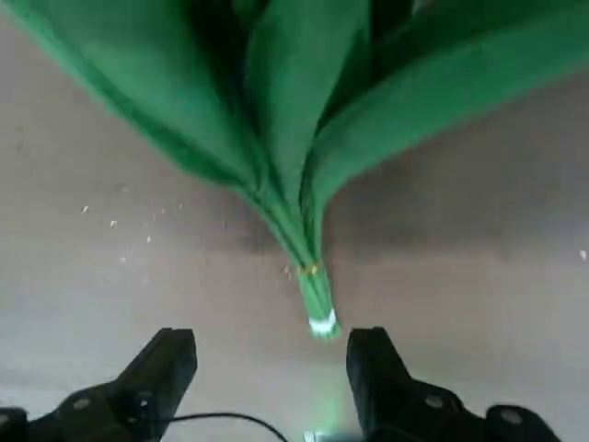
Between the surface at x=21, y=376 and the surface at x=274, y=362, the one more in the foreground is the surface at x=274, y=362.
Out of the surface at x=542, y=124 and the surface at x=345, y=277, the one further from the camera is the surface at x=345, y=277.
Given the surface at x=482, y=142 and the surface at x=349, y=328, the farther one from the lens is the surface at x=349, y=328.
